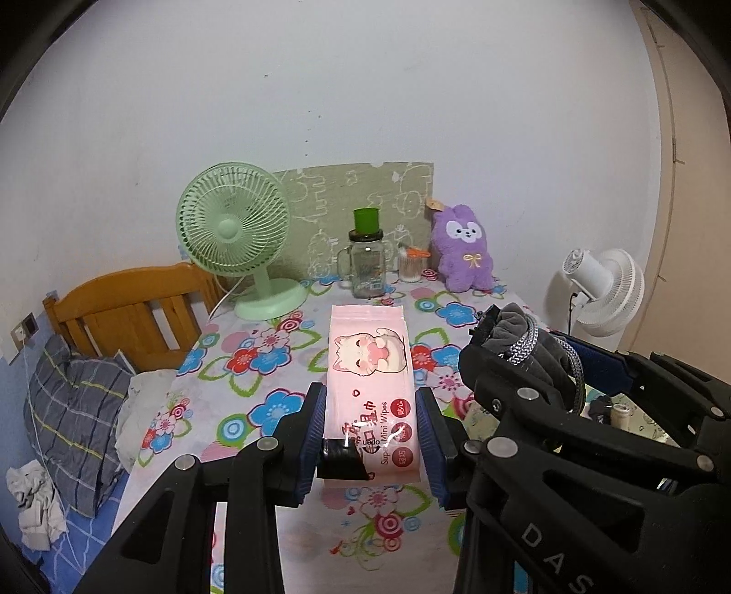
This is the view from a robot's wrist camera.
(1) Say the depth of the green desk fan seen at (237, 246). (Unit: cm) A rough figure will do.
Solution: Approximately 43 cm.
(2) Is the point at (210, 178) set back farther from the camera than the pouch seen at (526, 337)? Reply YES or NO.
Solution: YES.
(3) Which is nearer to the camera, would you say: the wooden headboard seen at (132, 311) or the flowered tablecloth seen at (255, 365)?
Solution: The flowered tablecloth.
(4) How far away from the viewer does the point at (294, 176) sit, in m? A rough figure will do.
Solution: Approximately 0.58 m.
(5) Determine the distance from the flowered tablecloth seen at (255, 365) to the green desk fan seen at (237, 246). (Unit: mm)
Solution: Approximately 205 mm.
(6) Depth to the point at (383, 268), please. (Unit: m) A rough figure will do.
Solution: Approximately 0.58 m.
